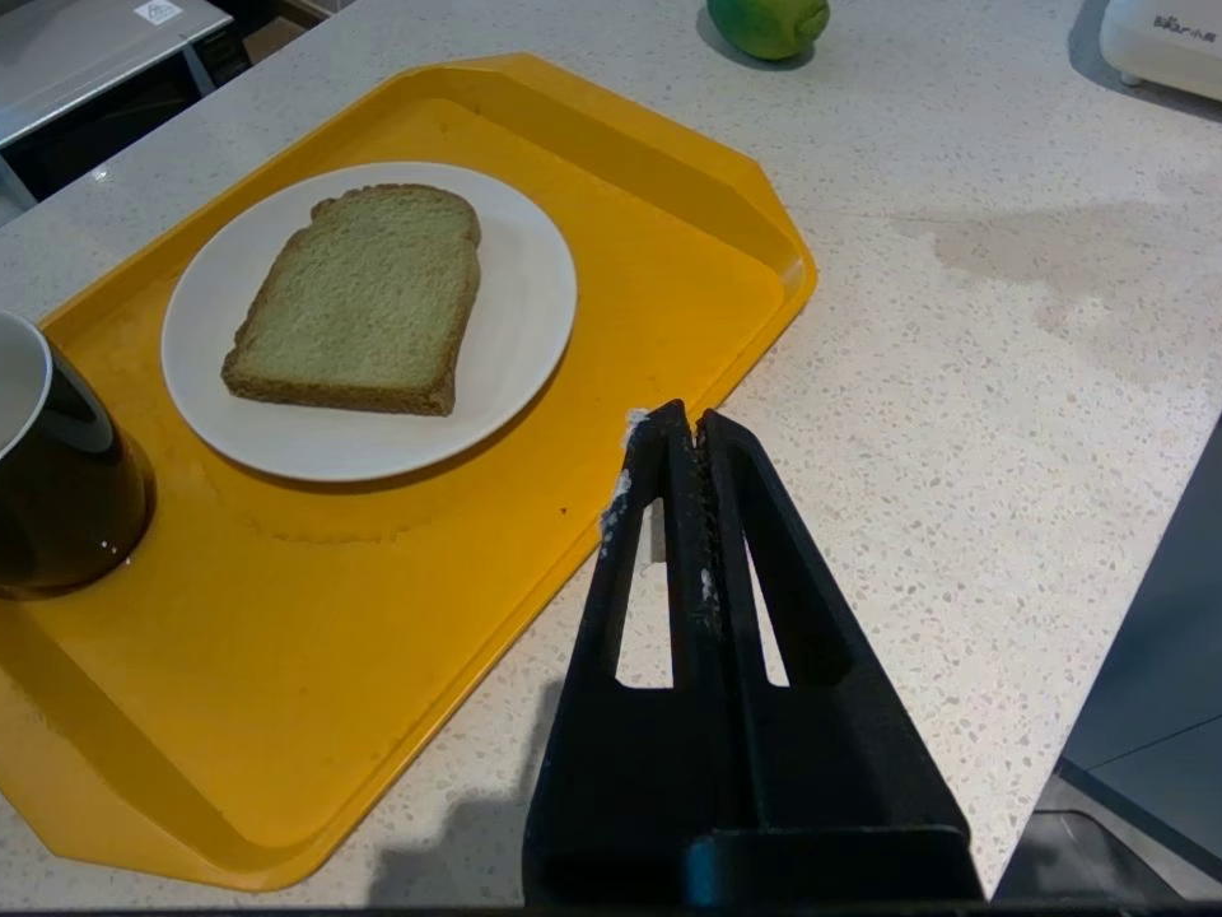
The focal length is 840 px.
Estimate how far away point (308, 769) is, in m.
0.31
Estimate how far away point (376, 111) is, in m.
0.50
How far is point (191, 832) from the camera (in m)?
0.29
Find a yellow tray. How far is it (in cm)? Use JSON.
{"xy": [335, 613], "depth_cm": 34.6}
